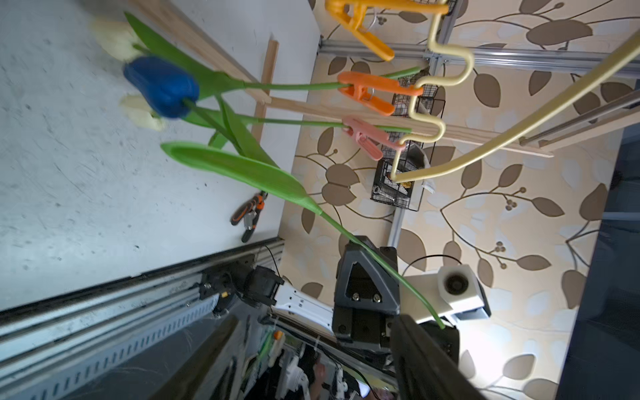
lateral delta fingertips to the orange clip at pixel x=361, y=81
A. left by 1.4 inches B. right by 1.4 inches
B
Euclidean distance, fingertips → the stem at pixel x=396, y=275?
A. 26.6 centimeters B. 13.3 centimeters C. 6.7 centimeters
B
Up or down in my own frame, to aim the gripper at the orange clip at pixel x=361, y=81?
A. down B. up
B
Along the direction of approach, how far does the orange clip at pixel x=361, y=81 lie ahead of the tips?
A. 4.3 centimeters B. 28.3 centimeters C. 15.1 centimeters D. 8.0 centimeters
C
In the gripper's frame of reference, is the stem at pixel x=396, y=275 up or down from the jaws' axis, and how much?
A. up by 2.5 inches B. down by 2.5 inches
B
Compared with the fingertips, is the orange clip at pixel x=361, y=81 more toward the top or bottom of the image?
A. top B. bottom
A
